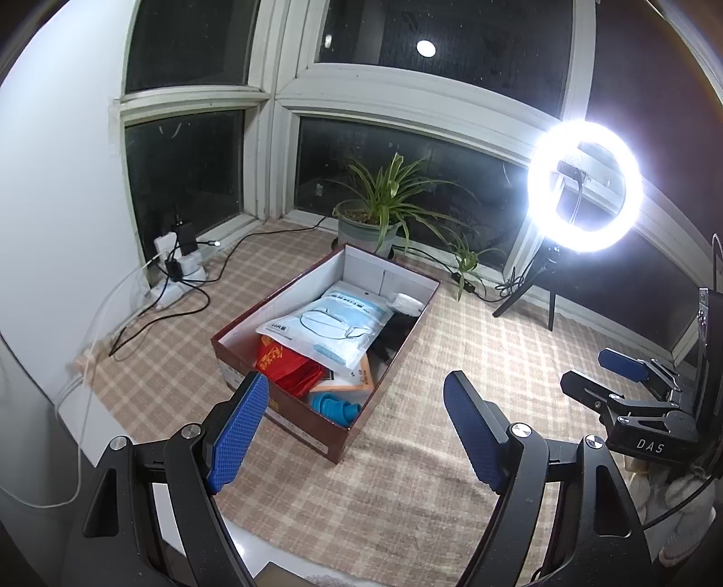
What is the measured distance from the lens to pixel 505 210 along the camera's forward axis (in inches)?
23.34

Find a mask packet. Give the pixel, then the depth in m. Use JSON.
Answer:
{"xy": [334, 325], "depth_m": 0.357}

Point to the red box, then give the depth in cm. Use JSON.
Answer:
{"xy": [288, 409], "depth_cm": 26.9}

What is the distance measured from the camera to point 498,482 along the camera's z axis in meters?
0.061

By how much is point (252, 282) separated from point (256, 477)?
380mm

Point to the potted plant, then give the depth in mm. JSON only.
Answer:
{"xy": [384, 212], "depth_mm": 502}

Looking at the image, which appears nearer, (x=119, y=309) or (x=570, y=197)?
(x=119, y=309)

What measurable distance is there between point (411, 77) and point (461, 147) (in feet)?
0.659

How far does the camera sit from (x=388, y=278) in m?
0.496

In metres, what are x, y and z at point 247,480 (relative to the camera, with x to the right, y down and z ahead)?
(-0.127, 0.208, 0.256)

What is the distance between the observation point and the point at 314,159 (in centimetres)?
69.5

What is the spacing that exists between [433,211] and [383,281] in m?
0.290

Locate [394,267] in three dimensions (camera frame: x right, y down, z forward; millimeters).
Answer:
(65, -59, 478)

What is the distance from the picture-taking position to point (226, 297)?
1.622 feet

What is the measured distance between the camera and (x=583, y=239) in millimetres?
412

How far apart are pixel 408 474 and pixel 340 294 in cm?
30.2

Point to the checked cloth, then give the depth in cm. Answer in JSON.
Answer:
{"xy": [406, 473], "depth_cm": 29.2}

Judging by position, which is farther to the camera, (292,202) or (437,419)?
(292,202)

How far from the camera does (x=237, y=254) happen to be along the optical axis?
2.004ft

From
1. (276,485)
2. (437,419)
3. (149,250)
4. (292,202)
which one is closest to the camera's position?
(276,485)

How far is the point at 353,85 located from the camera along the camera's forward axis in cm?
49.4
